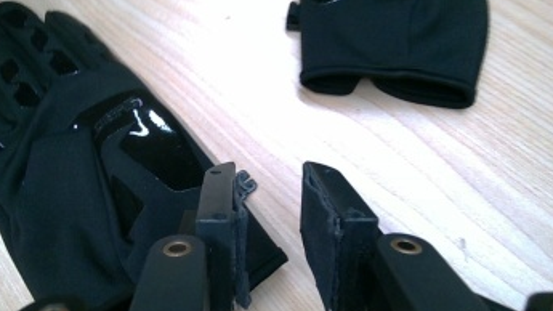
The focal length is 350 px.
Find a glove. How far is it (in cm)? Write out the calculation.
Position in the image: (391, 26)
Opposite edges: (302, 40), (484, 40)
Span in pixels = 484 - 302 = 182 px
Real span ≈ 8.9 cm
Depth = focal length · real span / span in pixels = 350 · 8.9 / 182 = 17.1 cm
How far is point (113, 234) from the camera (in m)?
0.15
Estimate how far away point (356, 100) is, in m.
0.18
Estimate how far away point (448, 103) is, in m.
0.17
